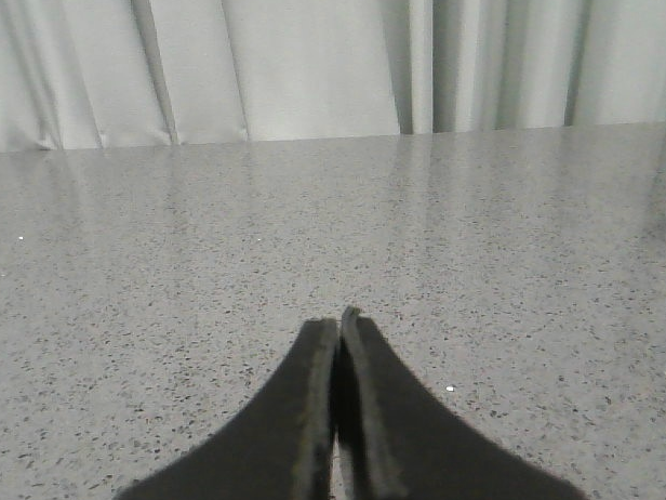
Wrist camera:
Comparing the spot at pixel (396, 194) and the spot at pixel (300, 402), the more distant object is the spot at pixel (396, 194).
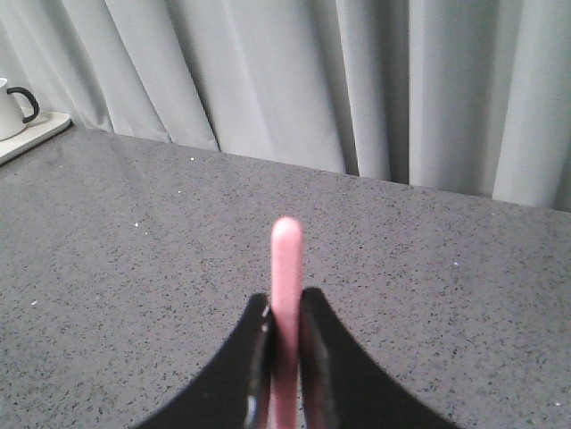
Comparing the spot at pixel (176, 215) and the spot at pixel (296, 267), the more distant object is the spot at pixel (176, 215).
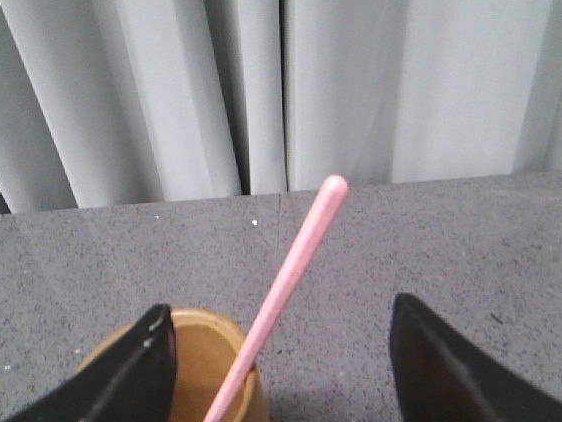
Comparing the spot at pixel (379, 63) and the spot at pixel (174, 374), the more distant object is the spot at pixel (379, 63).
